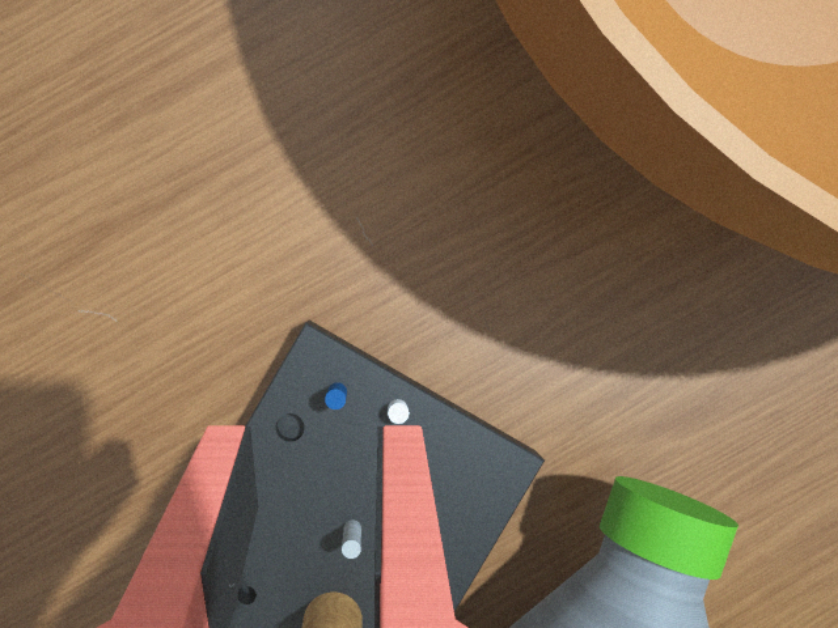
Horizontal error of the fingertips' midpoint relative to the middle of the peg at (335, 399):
0.005 metres
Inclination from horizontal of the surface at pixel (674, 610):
29 degrees
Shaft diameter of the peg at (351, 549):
0.005 metres
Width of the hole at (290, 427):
0.008 metres
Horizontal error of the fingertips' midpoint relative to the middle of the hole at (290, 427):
0.020 metres
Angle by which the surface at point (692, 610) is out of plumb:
51 degrees
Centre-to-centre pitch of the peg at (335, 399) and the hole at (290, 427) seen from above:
0.016 metres
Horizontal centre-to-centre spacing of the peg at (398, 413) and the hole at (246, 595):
0.066 metres
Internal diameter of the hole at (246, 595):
0.005 metres
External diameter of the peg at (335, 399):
0.005 metres
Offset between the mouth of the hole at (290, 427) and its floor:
0.004 metres
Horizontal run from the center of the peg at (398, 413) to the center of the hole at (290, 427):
0.030 metres
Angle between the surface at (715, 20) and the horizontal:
0 degrees
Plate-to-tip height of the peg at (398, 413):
0.006 metres
